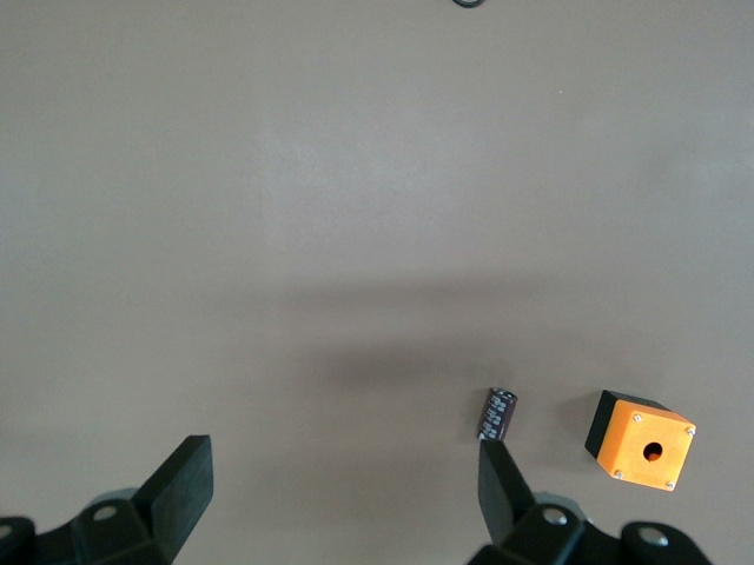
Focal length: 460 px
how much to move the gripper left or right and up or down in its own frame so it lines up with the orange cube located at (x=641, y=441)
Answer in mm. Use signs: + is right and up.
(290, -143)
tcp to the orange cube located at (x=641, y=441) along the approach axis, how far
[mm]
297
